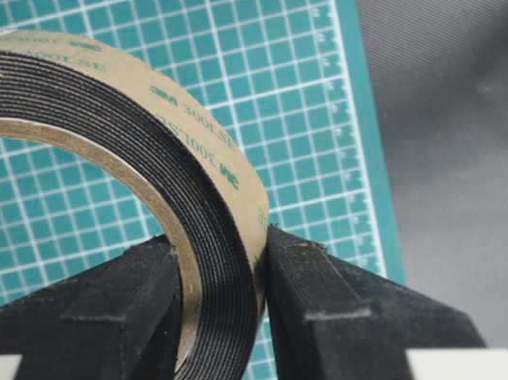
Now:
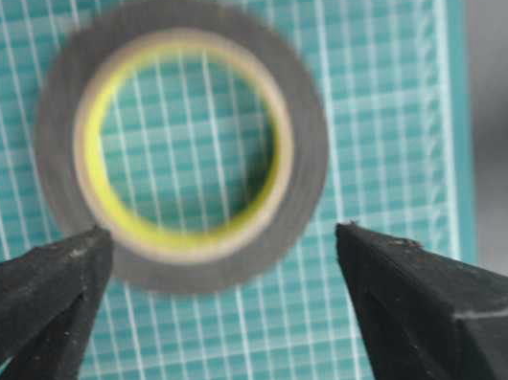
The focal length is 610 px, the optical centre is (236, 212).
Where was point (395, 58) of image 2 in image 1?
[293, 46]
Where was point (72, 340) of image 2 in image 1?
on the gripper
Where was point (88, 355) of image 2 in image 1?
hidden
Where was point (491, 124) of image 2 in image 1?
[399, 103]
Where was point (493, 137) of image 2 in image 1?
[402, 116]
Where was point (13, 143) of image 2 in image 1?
out of view
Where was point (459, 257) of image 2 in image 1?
[380, 239]
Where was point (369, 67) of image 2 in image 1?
[267, 57]
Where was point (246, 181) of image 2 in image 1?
hidden
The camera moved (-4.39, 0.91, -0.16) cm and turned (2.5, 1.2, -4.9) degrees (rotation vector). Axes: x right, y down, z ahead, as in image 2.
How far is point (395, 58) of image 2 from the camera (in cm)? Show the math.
In image 1: (293, 46)
Lens distortion: small
Without the rotation = (293, 46) rotated by (-2.5, -1.2, 4.9) degrees = (292, 79)
Disparity in x = 292 − 395 = -103 px
Pixels from centre = 292 − 236 = 56 px
Depth = (focal length × move right − pixels from centre × move ahead) ÷ disparity = (610 × (-4.39) − 56 × (-0.16)) ÷ (-103) = (-2677.9 − (-8.96)) ÷ (-103) = -2668.94 ÷ (-103) = 25.9 cm
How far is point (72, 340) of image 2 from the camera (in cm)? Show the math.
In image 1: it moves with the camera, so can't triangulate
Depth ≈ 13.5 cm
